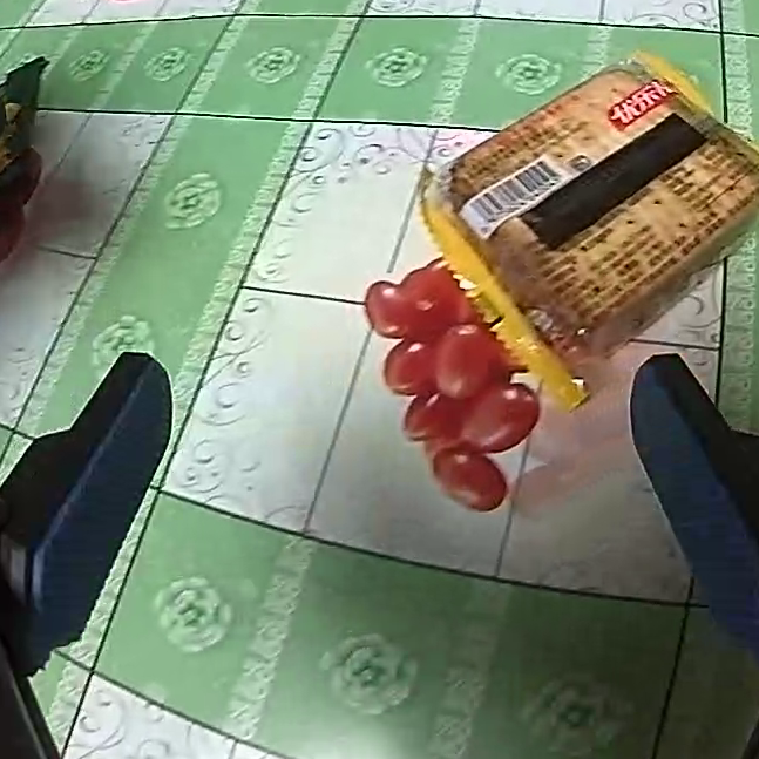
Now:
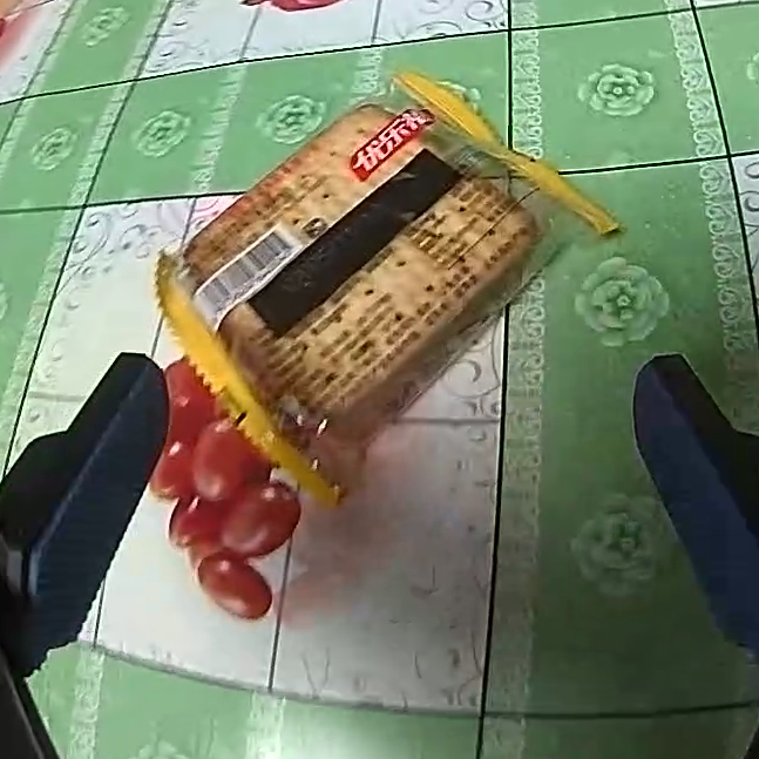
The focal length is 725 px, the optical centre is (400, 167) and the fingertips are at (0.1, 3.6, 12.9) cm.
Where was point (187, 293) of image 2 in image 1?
[451, 204]
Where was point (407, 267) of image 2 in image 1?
[663, 206]
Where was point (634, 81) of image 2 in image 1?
out of view
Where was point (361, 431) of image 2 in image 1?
[609, 342]
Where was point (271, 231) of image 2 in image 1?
[538, 161]
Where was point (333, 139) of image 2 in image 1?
[590, 92]
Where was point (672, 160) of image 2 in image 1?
out of view
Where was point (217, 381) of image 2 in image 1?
[475, 287]
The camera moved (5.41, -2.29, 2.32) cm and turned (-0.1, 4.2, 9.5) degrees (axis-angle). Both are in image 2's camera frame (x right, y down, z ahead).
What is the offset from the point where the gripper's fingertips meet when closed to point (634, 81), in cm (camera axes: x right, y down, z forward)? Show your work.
Match in image 1: out of view, so can't triangulate
Estimated depth ≈ 20.0 cm
Right of the camera ≈ 6.7 cm
Down from the camera ≈ -2.5 cm
Offset = (right, down, depth) - fingertips = (6.7, -2.5, 20.0) - (0.1, 3.6, 12.9) = (6.6, -6.1, 7.1) cm
Is that point where the fingertips would close? no
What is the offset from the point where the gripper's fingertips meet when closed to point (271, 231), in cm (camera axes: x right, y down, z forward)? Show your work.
Match in image 1: (538, 161)
Lens distortion: small
With the camera's turn undone = (538, 161) rotated by (0.1, -4.2, -9.5) degrees = (481, 142)
Disparity in x = 481 - 271 = 210 px
Pixels from centre = 481 - 400 = 81 px
Depth = (focal length × move right - pixels from centre × move ahead) / disparity = (725 × 5.41 - 81 × 2.32) / 210 = (3922.25 - 187.92) / 210 = 3734.33 / 210 = 17.8 cm
Right of the camera = (x - centre x) × depth / focal length = (271 - 400) × 17.8 / 725 = -3.2 cm
Down from the camera = (y - centre y) × depth / focal length = (231 - 167) × 17.8 / 725 = 1.6 cm
Offset = (right, down, depth) - fingertips = (-3.2, 1.6, 17.8) - (0.1, 3.6, 12.9) = (-3.3, -2.0, 4.9) cm
Is that point where the fingertips would close? no
